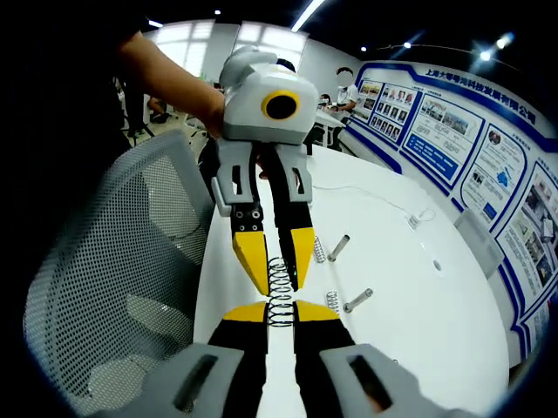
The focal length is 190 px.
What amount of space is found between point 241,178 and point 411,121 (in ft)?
10.47

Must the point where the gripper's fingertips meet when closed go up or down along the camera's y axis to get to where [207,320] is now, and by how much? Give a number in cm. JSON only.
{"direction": "down", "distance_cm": 6.6}

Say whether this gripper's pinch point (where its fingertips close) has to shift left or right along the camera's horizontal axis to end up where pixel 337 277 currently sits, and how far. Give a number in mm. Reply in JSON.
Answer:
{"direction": "right", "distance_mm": 90}

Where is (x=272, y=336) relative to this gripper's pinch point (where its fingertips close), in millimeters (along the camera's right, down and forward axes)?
(-16, 88, 65)

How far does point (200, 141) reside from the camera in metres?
2.24

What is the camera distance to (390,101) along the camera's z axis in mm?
2504

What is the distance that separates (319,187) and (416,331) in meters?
0.43

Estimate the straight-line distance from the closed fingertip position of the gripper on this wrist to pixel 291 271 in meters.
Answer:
0.02

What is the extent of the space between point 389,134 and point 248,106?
11.359ft

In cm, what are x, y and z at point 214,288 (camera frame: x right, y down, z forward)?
(-9.0, 9.8, 21.9)

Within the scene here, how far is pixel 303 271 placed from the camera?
13.0 cm

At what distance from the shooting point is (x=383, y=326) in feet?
0.74

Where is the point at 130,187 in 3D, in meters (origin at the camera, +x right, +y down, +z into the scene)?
(-0.183, -0.033, 0.163)

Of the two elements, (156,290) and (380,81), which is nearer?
(156,290)

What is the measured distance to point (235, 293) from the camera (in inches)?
8.77

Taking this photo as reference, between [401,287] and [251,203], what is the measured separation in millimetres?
352

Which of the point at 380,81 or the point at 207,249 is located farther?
the point at 380,81

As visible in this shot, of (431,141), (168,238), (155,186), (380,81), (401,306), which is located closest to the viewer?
(155,186)

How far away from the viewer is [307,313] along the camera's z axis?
8.9cm

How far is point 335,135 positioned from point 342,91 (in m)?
0.77

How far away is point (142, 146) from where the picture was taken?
175 millimetres

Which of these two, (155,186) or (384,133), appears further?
(384,133)

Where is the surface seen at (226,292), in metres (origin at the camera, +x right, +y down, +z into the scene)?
(-0.074, 0.102, 0.221)

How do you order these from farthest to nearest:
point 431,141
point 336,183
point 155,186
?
point 431,141 → point 336,183 → point 155,186

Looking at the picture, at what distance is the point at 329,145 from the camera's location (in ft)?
8.09

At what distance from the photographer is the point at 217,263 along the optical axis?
0.25m

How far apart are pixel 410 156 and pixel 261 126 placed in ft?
9.75
